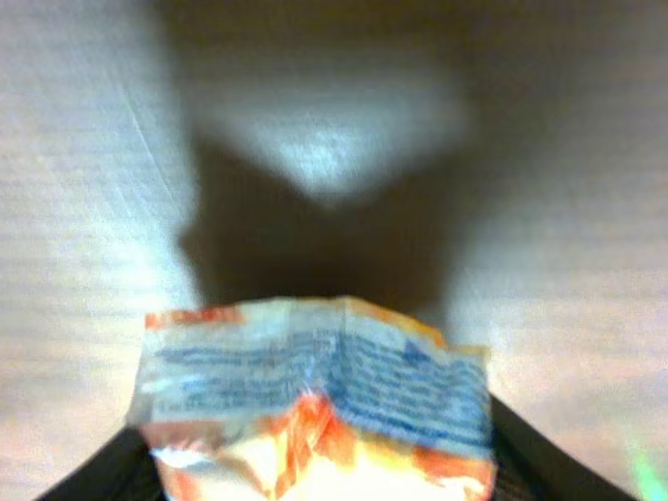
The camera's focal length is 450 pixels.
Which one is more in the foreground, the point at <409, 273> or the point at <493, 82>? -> the point at <493, 82>
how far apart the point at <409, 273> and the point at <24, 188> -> 3 inches
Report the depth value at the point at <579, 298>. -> 4 inches
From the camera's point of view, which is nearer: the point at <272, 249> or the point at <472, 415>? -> the point at <472, 415>
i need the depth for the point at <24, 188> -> 3 inches
